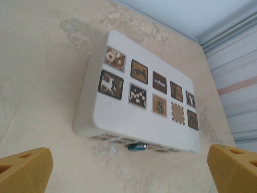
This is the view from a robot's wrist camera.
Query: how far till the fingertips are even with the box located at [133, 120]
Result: 0.125 m
